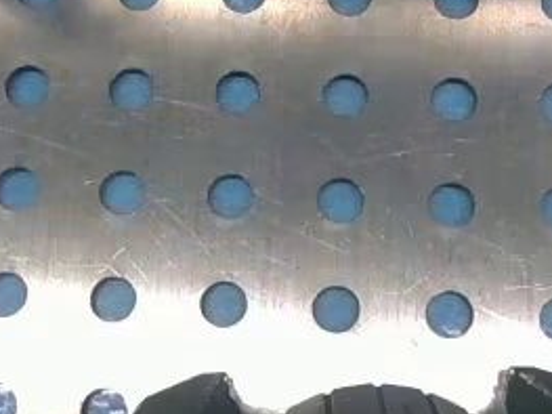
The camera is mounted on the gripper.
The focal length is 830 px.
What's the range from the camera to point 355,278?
11.1cm from the camera.
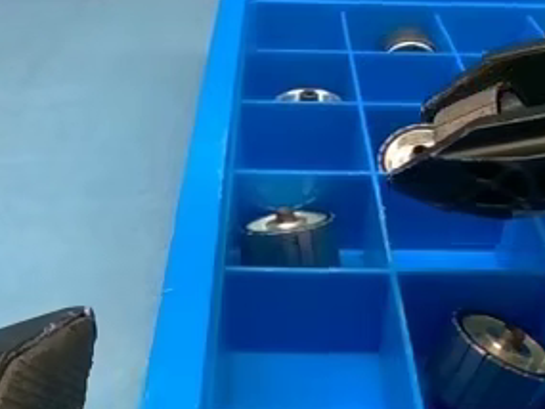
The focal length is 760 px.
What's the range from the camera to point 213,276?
19.7cm from the camera.
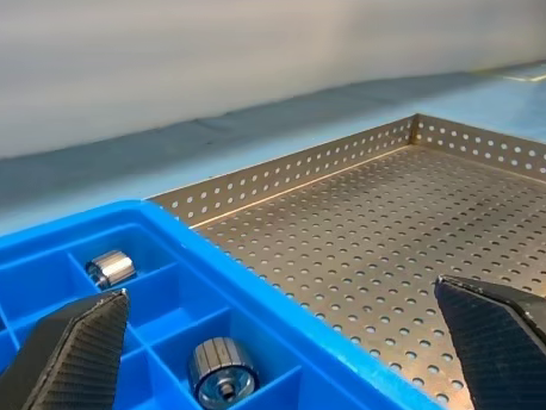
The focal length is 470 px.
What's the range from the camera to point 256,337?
23.6cm from the camera.
